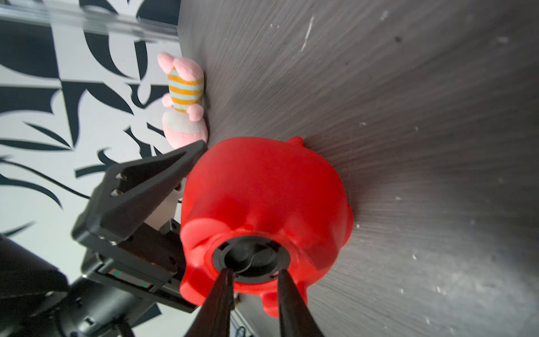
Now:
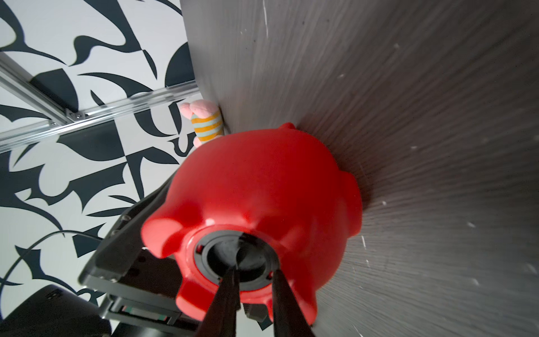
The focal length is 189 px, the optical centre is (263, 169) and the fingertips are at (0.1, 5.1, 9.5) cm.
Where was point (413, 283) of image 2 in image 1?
[356, 284]
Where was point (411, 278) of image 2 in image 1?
[357, 280]
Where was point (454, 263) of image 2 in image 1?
[393, 277]
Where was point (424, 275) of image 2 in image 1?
[367, 280]
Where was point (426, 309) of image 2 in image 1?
[358, 302]
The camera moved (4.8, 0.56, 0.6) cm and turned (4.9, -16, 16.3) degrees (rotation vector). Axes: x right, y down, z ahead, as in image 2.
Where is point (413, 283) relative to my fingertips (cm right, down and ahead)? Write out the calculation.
Same point in image 1: (356, 284)
Lens distortion: small
Corrected for the turn = (356, 284) rotated by (-4.9, 16, -16.3) degrees = (488, 290)
Parallax in x = 488 − 413 = 75 px
Pixels from centre = 488 − 263 = 225 px
Depth = (focal length × move right − pixels from centre × move ahead) / parallax = (189 × 4.8 − 225 × 0.6) / 75 = (907.2 − 135) / 75 = 772.2 / 75 = 10.3 cm
Right of the camera ≈ 8.2 cm
Down from the camera ≈ 5.8 cm
Offset = (right, down, depth) − fingertips = (8.2, 5.8, 10.3) − (0.1, 5.1, 9.5) = (8.1, 0.7, 0.8) cm
Between the fingers? no
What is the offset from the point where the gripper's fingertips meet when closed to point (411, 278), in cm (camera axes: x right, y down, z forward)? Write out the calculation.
Same point in image 1: (357, 280)
Lens distortion: small
Corrected for the turn = (357, 280) rotated by (-4.9, 16, -16.3) degrees = (487, 284)
Parallax in x = 487 − 411 = 76 px
Pixels from centre = 487 − 263 = 224 px
Depth = (focal length × move right − pixels from centre × move ahead) / parallax = (189 × 4.8 − 224 × 0.6) / 76 = (907.2 − 134.4) / 76 = 772.8 / 76 = 10.2 cm
Right of the camera ≈ 8.1 cm
Down from the camera ≈ 5.5 cm
Offset = (right, down, depth) − fingertips = (8.1, 5.5, 10.2) − (0.1, 5.1, 9.5) = (8.0, 0.4, 0.7) cm
Between the fingers? no
